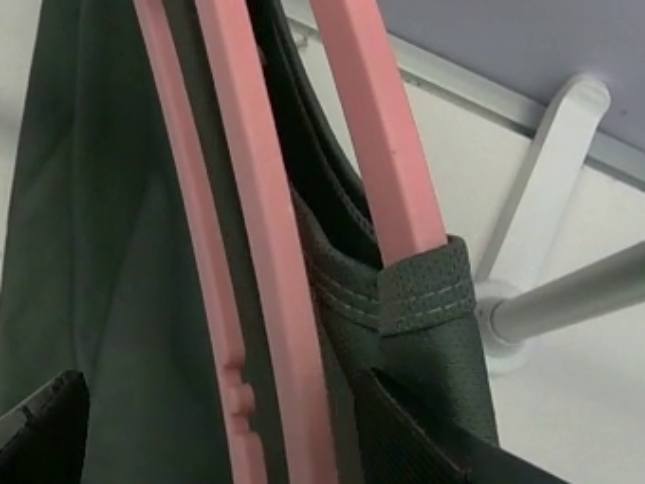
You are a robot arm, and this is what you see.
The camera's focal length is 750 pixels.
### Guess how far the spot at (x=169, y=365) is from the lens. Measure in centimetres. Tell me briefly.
It's 39 centimetres away.

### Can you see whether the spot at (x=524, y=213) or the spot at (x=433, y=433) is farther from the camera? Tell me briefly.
The spot at (x=524, y=213), by depth.

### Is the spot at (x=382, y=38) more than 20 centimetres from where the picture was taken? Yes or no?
No.

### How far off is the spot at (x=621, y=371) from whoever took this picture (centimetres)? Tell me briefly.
Around 50 centimetres.

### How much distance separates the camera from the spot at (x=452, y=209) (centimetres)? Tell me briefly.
It's roughly 50 centimetres from the lens.

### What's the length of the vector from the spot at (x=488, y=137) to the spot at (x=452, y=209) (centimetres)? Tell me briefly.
About 6 centimetres, straight-line.

